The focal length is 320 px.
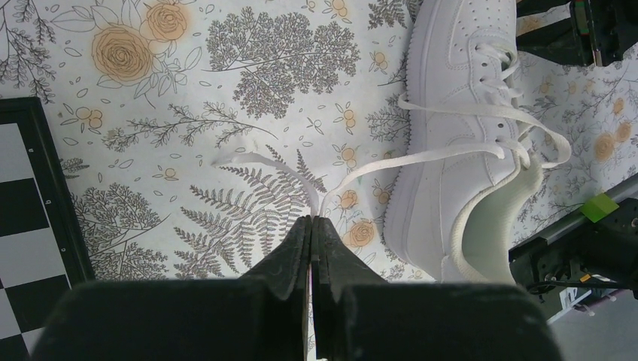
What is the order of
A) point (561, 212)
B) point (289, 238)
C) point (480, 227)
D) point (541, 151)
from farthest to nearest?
point (561, 212), point (541, 151), point (480, 227), point (289, 238)

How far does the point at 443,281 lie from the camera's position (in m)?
0.268

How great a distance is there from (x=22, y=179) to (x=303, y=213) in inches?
8.13

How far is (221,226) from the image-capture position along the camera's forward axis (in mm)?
282

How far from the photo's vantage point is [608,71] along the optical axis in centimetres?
40.7

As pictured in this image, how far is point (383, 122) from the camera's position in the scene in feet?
1.036

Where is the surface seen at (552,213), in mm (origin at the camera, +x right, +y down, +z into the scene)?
(304, 39, 419)

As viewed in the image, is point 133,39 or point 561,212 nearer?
point 133,39

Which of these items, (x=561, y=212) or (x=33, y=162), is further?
(x=561, y=212)

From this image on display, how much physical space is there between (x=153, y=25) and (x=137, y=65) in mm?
32

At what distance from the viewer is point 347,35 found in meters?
0.290

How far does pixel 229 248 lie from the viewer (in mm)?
287

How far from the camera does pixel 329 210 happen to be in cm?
31.3

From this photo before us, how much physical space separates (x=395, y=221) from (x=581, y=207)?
0.308 metres

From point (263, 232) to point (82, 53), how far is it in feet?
0.632

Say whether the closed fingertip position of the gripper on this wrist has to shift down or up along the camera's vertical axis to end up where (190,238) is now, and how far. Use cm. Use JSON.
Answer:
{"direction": "down", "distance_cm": 2.8}

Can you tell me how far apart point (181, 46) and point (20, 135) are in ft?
0.401

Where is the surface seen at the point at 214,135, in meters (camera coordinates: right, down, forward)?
(-0.087, -0.040, 0.267)

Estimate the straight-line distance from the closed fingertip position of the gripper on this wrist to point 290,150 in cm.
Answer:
15.1

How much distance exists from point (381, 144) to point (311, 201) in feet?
0.295

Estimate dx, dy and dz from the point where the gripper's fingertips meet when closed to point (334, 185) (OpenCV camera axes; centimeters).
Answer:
(1.5, -1.7, 16.1)

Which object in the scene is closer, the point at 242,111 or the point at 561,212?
the point at 242,111

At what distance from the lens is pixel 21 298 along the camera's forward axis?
22.4 cm

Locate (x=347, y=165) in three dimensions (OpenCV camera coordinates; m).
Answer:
(0.025, -0.017, 0.310)

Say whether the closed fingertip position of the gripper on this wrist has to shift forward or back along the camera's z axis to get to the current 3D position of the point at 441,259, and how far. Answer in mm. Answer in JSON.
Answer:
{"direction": "forward", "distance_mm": 111}

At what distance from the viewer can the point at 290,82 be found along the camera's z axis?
0.280m

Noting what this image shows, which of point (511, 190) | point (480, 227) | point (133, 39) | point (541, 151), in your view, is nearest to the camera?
point (133, 39)
